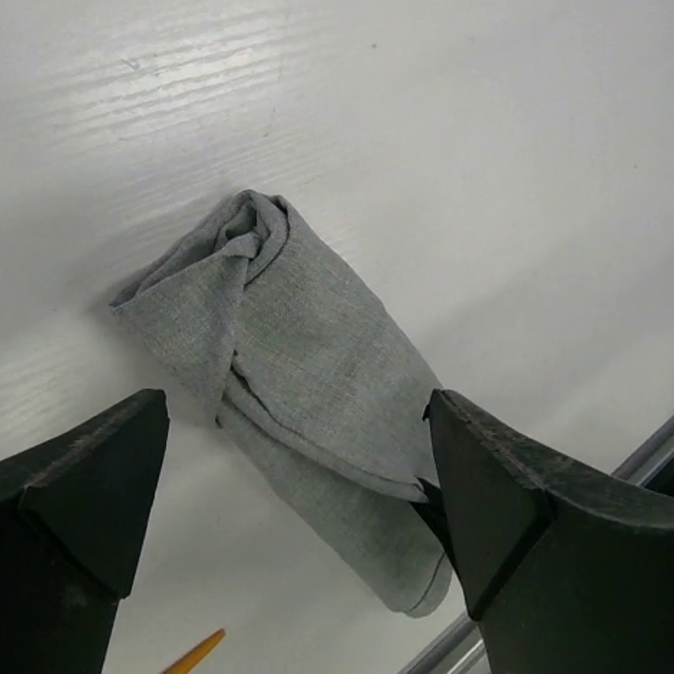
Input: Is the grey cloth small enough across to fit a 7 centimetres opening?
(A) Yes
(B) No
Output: B
